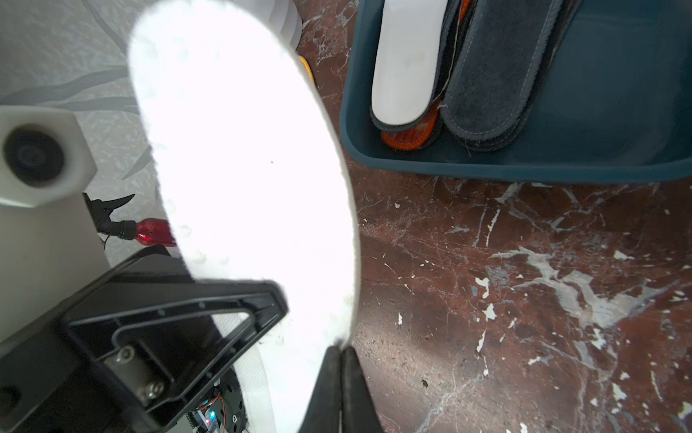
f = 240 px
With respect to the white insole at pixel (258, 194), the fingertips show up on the right side of the frame.
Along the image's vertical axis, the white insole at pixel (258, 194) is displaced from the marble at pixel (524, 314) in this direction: up.
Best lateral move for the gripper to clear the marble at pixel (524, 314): left.
